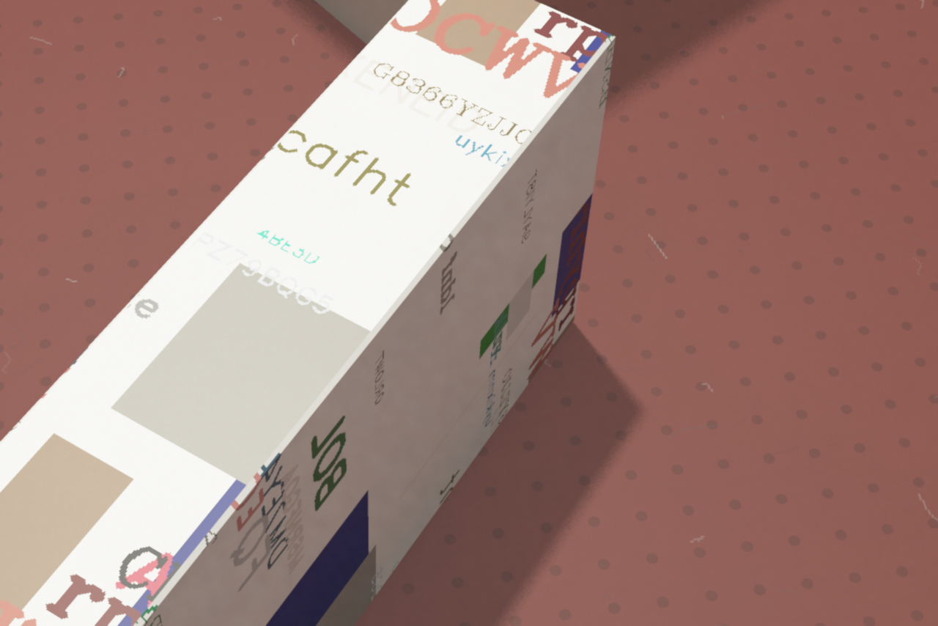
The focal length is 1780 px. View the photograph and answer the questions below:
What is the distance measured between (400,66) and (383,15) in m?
0.12

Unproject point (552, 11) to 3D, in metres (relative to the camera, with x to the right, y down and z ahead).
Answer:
(0.016, -0.057, 0.338)

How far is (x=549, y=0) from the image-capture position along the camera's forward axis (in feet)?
1.55

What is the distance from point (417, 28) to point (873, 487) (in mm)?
142

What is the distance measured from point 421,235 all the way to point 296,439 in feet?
0.15

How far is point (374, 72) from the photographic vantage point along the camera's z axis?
0.33 meters

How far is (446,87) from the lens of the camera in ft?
1.06

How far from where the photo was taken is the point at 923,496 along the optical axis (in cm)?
38.3

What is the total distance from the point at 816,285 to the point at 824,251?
0.01m

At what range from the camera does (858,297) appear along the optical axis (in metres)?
0.41

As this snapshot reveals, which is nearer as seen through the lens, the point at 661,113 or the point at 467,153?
the point at 467,153

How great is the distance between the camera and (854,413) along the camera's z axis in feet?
1.30

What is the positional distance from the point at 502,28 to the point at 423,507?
9.9cm

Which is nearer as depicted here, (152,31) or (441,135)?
(441,135)

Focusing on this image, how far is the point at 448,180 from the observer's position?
0.31 m

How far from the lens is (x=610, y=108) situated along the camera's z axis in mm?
448

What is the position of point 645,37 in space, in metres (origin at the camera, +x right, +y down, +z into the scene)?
(0.046, -0.072, 0.464)

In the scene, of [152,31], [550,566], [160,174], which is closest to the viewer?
[550,566]

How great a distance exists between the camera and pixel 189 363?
0.29m

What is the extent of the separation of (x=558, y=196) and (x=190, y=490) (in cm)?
11.1

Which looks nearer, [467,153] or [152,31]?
[467,153]

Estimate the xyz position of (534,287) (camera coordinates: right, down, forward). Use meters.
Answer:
(0.013, -0.005, 0.364)

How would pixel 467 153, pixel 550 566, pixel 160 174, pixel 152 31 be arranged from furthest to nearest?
1. pixel 152 31
2. pixel 160 174
3. pixel 550 566
4. pixel 467 153
